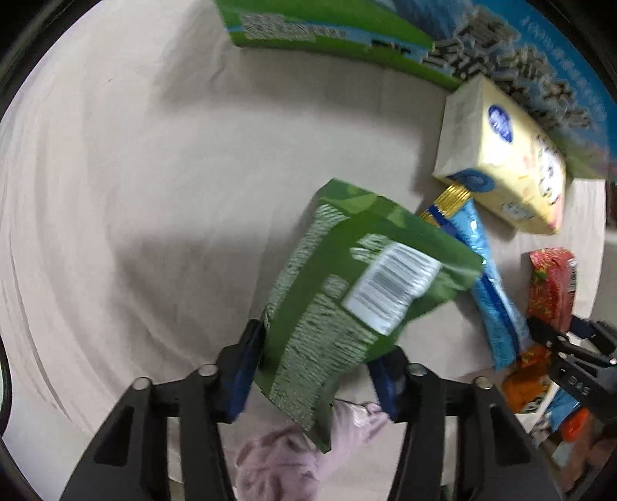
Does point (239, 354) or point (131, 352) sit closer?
point (239, 354)

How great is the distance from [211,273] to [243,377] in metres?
0.050

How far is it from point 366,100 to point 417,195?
5.3 centimetres

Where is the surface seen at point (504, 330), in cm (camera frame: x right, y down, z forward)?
(12.1, 4.5, 10.8)

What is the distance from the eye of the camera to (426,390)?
0.063m

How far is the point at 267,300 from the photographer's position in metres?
0.106

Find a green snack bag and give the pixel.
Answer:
[358,285]

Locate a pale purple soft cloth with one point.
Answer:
(292,454)

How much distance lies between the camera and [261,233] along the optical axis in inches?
3.95

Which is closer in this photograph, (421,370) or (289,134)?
(421,370)

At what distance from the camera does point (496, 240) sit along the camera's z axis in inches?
4.29

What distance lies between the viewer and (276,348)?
0.094 metres

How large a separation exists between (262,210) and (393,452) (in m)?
0.195

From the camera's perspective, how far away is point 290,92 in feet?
0.298

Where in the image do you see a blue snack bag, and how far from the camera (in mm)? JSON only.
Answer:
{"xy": [490, 285], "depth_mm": 104}

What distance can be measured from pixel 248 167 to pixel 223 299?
2.42 inches

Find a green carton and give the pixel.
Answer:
(328, 30)

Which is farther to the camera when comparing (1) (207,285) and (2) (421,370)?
(1) (207,285)

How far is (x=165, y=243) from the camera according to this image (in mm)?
98

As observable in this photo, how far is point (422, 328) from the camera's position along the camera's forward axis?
0.113 metres

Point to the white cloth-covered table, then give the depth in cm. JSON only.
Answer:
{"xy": [135, 173], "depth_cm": 9.1}

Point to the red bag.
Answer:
[551,285]

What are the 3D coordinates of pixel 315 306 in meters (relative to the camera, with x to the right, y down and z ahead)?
(0.001, 0.017, 0.083)
